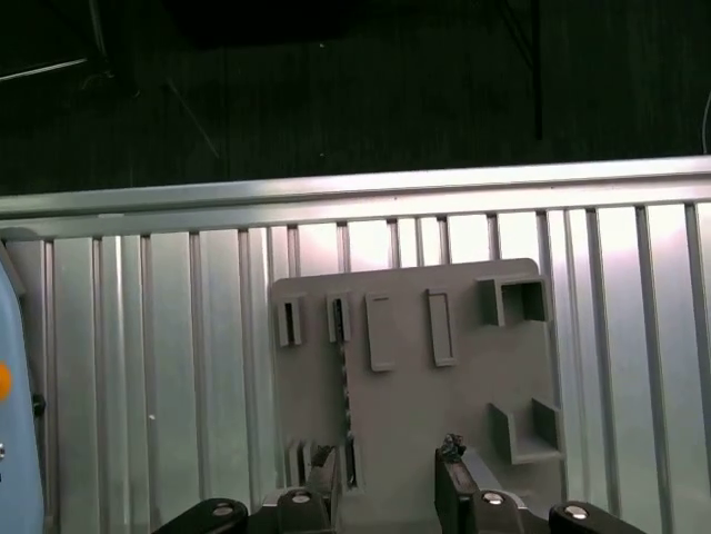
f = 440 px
As far as I can tell, point x=417, y=349 is 13.3 in from the camera.
Seen from the camera, point x=27, y=146 lies at a depth of 47.2 in.
The camera sees point x=46, y=260 at a depth of 13.8 in.
The estimated depth of point x=419, y=134 from the camera is 46.7 in.
